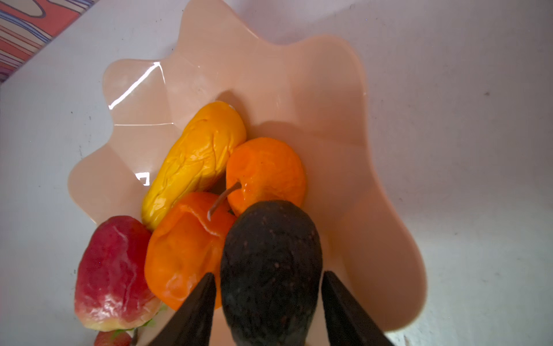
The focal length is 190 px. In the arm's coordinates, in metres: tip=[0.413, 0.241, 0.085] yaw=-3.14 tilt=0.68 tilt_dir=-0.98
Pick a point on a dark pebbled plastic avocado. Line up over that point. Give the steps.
Dark pebbled plastic avocado: at (271, 257)
Spot straight below the gripper: (264, 282)
Gap right in the picture ≈ 0.009 m
Gap up in the picture ≈ 0.016 m
Picture right, in the arm's axes = (cos(yaw), sin(yaw)) = (cos(-3.14), sin(-3.14)) = (-1.000, -0.002)
Picture up, in the arm's axes = (-sin(yaw), cos(yaw)) = (0.002, -1.000)
Move = gap right × picture right + gap up × picture up = 0.009 × (-1.000, -0.002) + 0.016 × (0.002, -1.000) = (-0.009, -0.016) m
New position = tip + move = (0.413, 0.241) + (-0.009, -0.016) = (0.404, 0.225) m
Distance to move = √((-0.009)² + (-0.016)²) = 0.018 m
Lined up before moving (within 0.02 m)? 0.018 < 0.02, so yes
